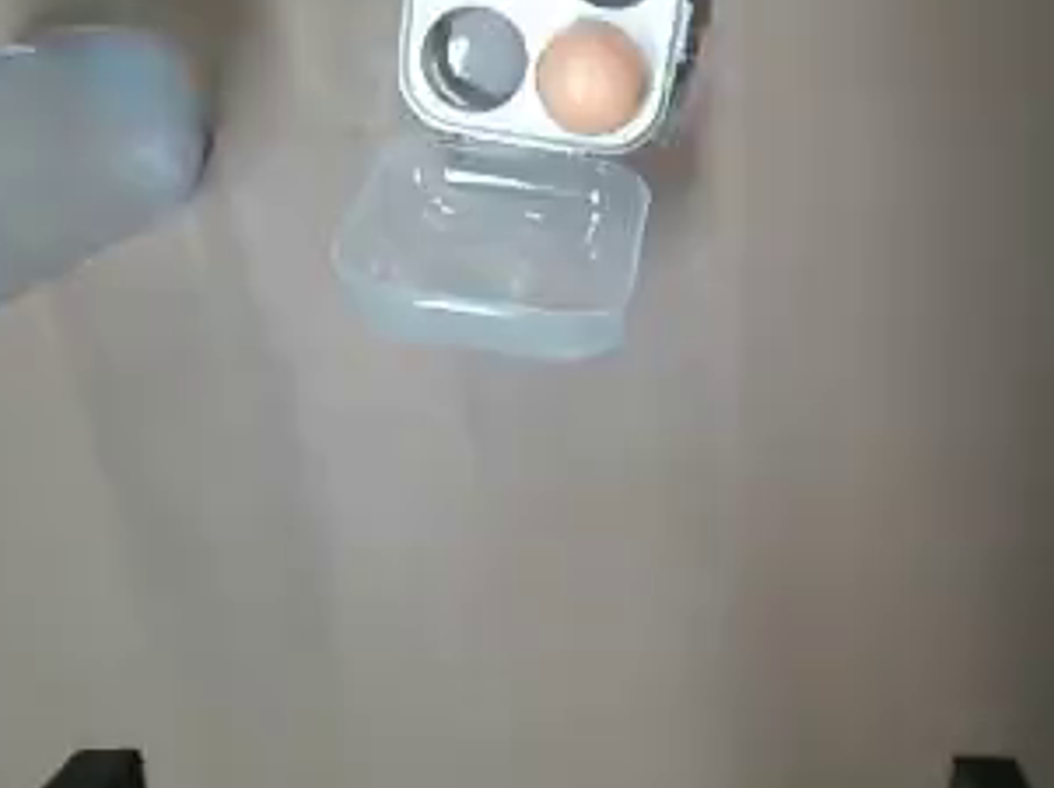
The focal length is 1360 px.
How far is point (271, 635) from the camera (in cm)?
62.4
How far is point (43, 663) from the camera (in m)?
0.634
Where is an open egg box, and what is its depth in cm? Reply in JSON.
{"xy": [548, 1], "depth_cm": 50.5}
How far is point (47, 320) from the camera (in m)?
0.588
